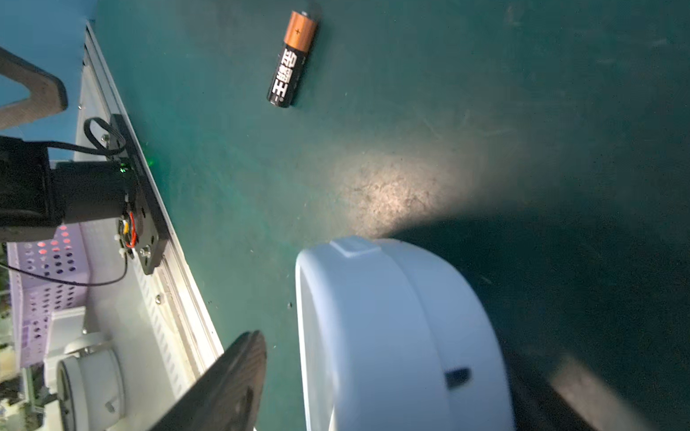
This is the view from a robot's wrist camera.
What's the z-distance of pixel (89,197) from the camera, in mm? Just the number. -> 328
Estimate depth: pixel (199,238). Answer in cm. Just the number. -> 27.5
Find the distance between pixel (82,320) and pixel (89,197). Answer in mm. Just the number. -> 364
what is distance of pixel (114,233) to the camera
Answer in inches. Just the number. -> 17.6
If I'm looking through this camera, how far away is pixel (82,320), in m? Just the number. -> 0.574
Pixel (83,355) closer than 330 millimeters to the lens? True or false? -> false
